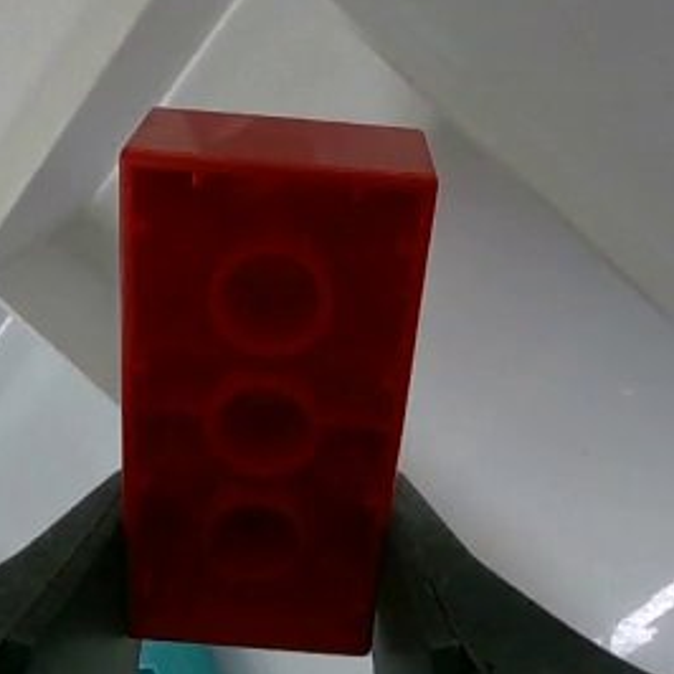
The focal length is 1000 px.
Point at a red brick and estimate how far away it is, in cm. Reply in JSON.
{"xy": [277, 361], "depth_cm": 11.0}
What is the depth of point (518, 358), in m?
0.192
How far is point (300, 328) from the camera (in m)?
0.108
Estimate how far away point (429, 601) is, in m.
0.095
